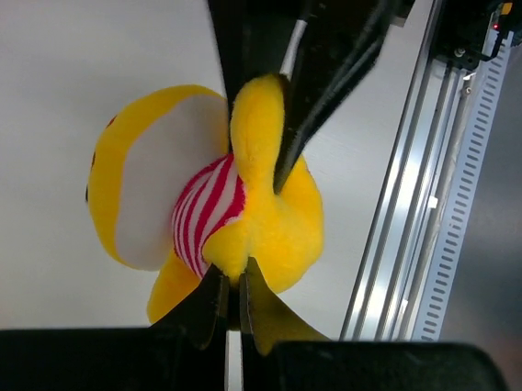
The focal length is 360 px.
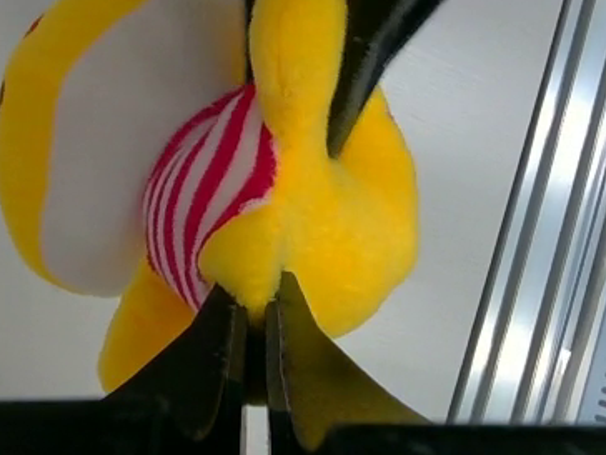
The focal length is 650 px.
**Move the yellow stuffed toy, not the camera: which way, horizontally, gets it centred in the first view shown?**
Right

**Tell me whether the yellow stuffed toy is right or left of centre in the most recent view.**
Left

